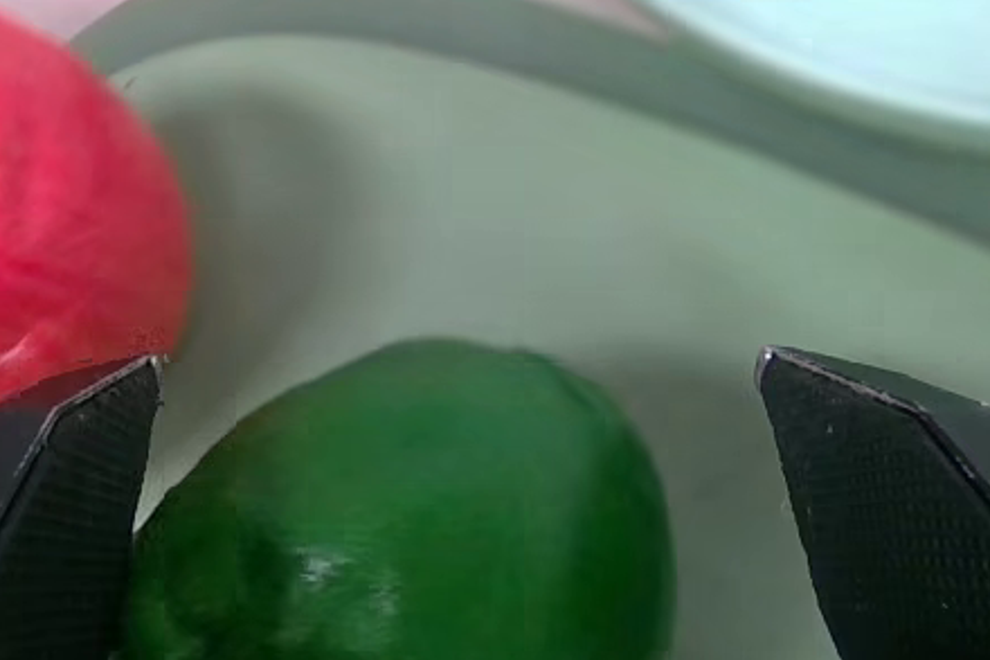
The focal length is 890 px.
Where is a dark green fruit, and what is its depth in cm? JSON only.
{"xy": [381, 607], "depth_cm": 7.9}
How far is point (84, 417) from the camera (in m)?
0.08
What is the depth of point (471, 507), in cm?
8.6
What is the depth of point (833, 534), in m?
0.09
